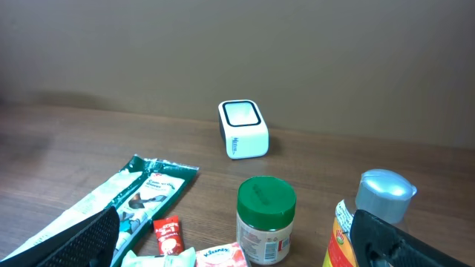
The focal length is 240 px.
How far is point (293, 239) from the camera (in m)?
0.31
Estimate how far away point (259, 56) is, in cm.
56.9
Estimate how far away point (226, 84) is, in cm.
62.0
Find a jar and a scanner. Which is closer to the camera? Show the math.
Jar: at (265, 218), depth ~ 24.6 cm
Scanner: at (243, 130), depth ~ 48.8 cm
Comparison: 24.6 < 48.8
Answer: jar
